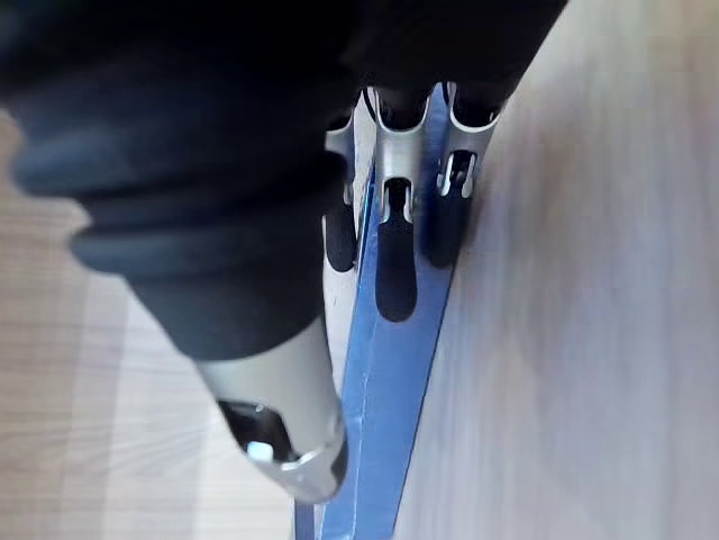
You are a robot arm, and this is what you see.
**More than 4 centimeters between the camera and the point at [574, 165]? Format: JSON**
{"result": true}

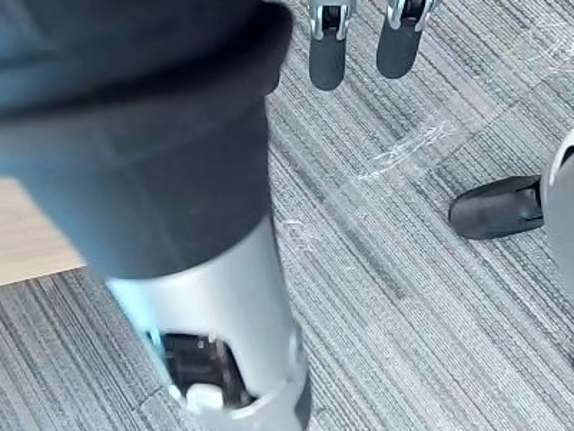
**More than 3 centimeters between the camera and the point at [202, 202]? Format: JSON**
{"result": true}

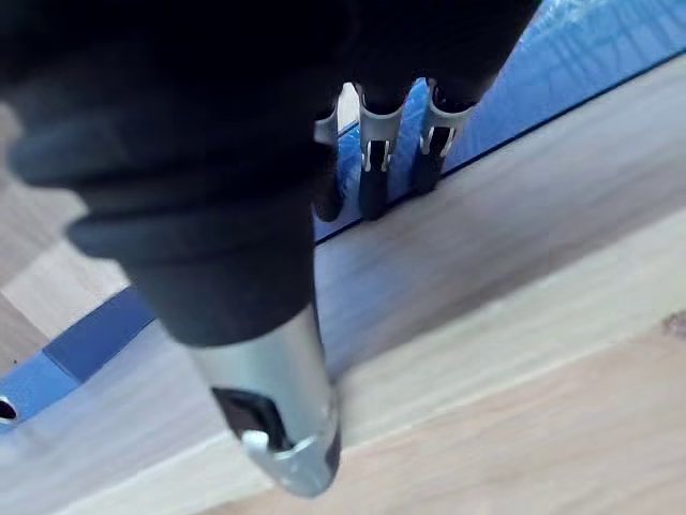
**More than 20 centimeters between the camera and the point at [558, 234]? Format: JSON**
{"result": false}

